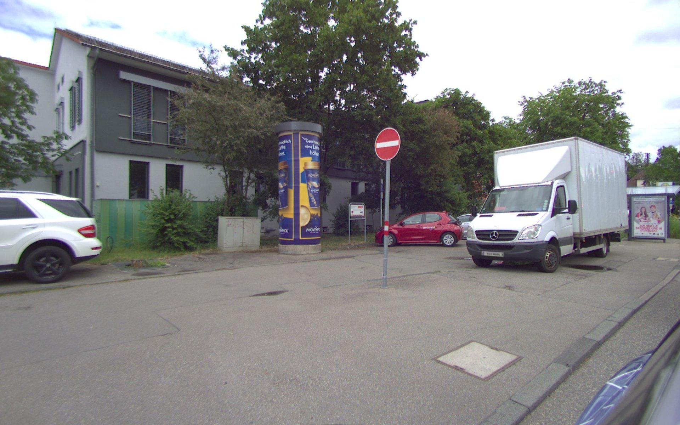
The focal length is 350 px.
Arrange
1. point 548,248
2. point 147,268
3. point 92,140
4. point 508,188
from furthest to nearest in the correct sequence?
point 92,140
point 508,188
point 147,268
point 548,248

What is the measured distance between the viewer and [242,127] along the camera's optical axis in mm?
10977

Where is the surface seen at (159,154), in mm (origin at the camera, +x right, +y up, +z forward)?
(-7917, 2322, 15833)

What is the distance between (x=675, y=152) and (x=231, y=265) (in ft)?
304

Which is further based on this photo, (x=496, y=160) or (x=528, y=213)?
(x=496, y=160)

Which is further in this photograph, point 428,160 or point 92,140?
point 428,160

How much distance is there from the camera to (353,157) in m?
15.7

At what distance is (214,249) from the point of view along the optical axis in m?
12.1

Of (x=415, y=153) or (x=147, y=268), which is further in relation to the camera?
(x=415, y=153)

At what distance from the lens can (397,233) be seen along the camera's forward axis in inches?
608

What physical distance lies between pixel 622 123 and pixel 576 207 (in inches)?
1732

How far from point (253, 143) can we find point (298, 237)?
3531 millimetres

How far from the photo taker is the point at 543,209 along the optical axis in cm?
855

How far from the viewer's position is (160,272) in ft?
27.8

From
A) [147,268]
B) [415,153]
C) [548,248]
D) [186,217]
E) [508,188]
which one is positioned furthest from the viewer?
[415,153]

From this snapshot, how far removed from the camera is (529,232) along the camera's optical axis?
8208mm

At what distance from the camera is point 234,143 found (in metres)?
11.2

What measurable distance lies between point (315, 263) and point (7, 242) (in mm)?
6497

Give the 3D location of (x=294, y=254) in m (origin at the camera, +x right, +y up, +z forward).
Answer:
(-1.29, -1.39, 11.06)

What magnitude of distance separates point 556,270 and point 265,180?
11208mm

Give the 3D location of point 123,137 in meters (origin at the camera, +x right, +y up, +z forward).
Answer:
(-8.91, 2.88, 14.80)

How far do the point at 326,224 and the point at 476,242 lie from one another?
1488cm

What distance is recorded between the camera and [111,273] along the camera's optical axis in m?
8.18
